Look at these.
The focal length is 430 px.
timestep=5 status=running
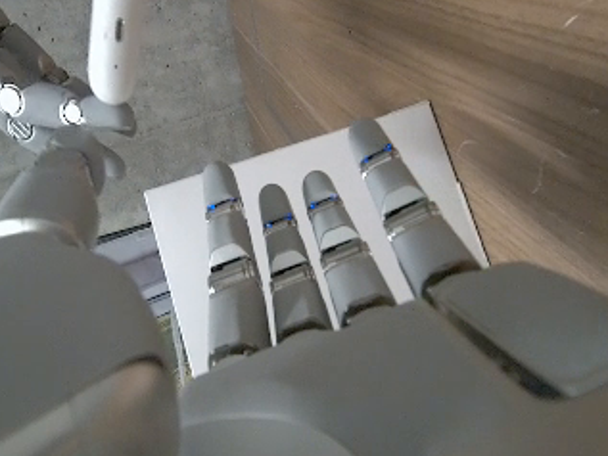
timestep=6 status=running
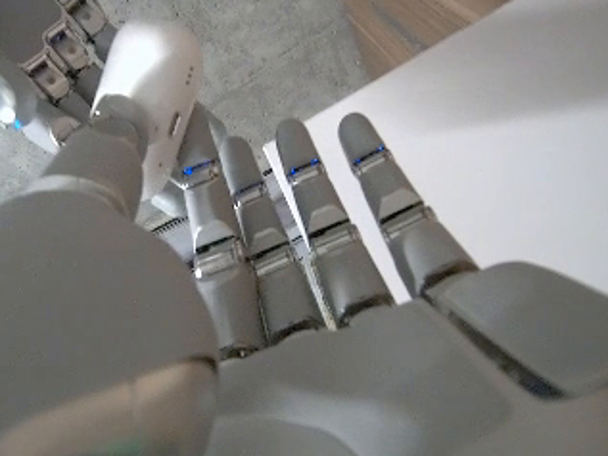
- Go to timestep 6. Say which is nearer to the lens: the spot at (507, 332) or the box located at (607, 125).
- Should be the spot at (507, 332).
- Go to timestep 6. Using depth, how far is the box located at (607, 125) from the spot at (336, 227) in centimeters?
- Best guess: 16.0 centimeters.
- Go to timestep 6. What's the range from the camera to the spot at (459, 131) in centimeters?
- Roughly 22.0 centimeters from the viewpoint.
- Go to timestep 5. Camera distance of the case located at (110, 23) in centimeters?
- Its depth is about 18.1 centimeters.
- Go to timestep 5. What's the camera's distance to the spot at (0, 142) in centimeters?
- It's about 81.9 centimeters away.
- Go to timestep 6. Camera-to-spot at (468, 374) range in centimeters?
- That's 6.4 centimeters.
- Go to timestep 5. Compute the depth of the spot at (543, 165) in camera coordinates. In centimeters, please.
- Close to 22.4 centimeters.
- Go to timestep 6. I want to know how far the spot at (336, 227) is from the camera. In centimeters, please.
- It's about 12.2 centimeters away.
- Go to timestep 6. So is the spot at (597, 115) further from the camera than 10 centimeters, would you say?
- Yes.
